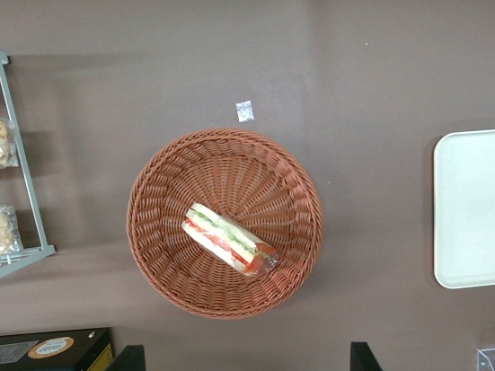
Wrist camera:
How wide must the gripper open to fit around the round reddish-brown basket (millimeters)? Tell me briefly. That'd be about 294 millimetres.
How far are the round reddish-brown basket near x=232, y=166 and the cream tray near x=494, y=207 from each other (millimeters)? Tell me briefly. 443 millimetres
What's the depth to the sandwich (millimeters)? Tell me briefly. 486 millimetres.
